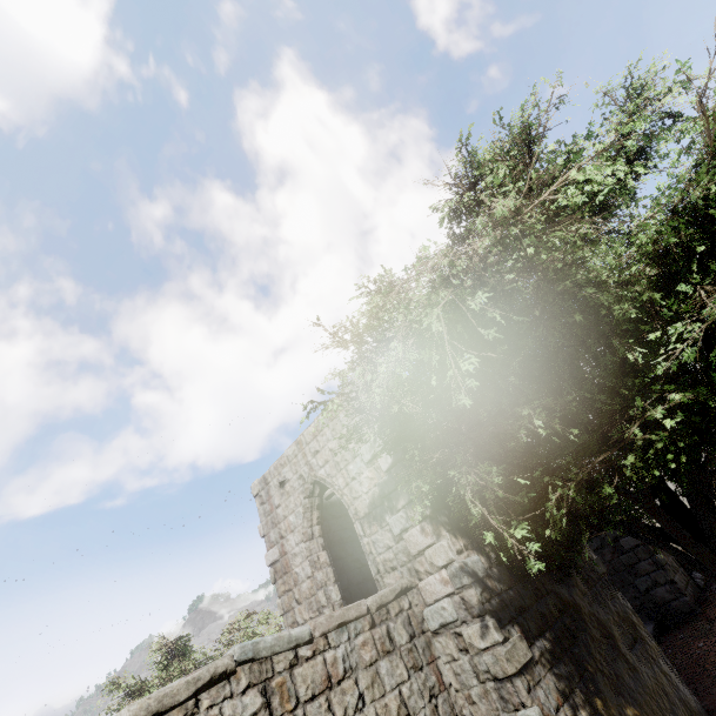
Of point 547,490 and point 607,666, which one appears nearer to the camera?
point 547,490

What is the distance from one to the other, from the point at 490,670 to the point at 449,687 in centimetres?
96

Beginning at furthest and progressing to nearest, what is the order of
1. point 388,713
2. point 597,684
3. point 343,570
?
1. point 343,570
2. point 597,684
3. point 388,713

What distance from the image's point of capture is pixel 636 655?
823cm

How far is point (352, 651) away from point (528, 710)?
2746 mm

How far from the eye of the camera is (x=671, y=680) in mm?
8403

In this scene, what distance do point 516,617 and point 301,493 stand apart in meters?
5.74

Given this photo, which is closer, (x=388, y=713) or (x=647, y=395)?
(x=647, y=395)

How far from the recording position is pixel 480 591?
21.8ft

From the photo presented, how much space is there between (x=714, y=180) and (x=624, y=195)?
10.6 ft

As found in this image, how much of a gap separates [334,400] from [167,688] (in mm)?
4527

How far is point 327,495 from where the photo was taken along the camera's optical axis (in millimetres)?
12961

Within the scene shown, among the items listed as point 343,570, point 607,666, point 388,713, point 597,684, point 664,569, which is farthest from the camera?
point 664,569

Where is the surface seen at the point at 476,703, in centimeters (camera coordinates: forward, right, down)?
(621, 196, 571)

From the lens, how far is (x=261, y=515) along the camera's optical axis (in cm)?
1154

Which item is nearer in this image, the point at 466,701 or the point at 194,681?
the point at 194,681

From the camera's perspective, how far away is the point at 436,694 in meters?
6.26

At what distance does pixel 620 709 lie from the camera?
6.75m

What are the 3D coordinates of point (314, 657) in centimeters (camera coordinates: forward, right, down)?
(551, -63, 440)

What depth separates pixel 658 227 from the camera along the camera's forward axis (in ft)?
12.8

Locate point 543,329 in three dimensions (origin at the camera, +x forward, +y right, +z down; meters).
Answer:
(4.54, 2.25, -0.33)

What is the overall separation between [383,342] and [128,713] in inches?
251

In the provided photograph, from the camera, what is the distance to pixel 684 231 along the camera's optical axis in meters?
3.84
